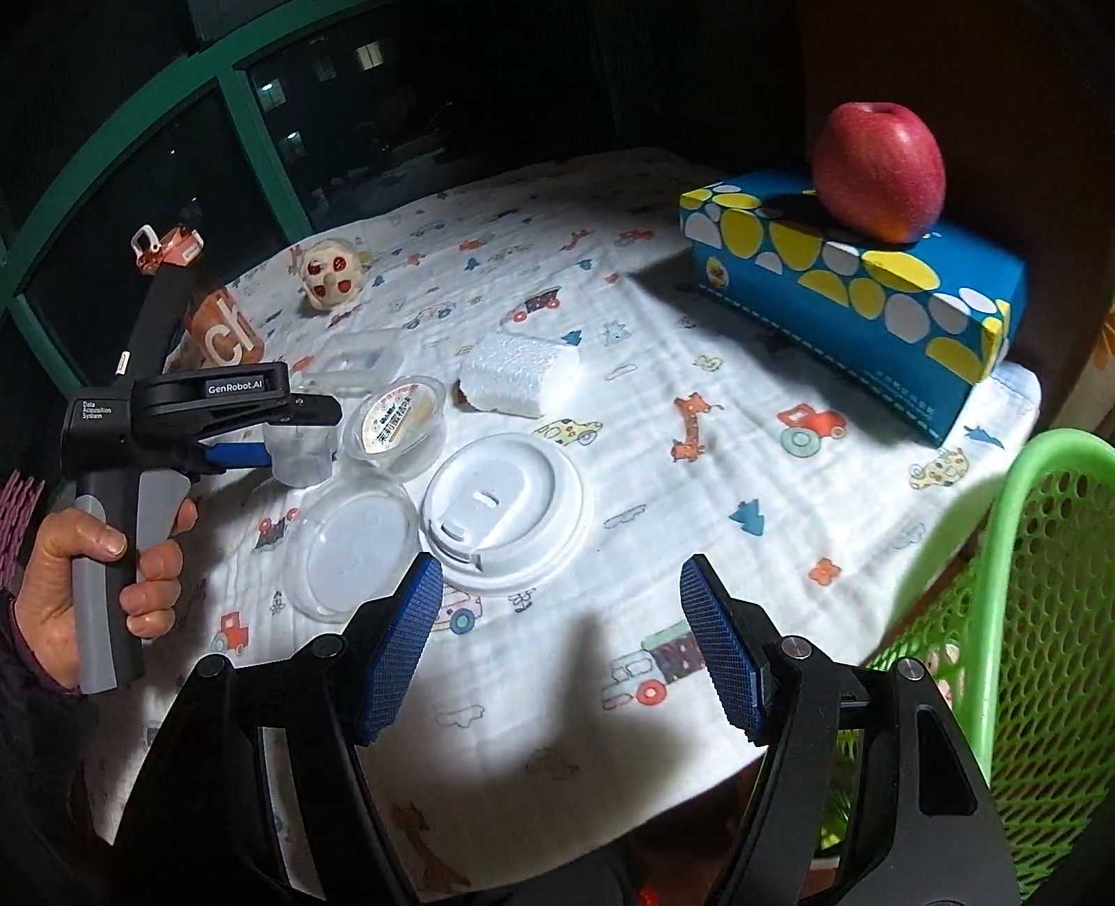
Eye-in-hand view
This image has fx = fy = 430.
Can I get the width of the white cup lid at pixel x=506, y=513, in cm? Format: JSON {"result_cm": 8.3}
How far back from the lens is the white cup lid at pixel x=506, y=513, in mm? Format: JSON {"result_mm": 201}
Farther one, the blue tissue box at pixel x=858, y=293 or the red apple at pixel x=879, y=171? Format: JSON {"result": "blue tissue box"}
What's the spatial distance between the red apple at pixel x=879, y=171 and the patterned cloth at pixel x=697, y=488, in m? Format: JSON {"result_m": 0.190}
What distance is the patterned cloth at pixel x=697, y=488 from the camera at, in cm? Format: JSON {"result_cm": 20.2}
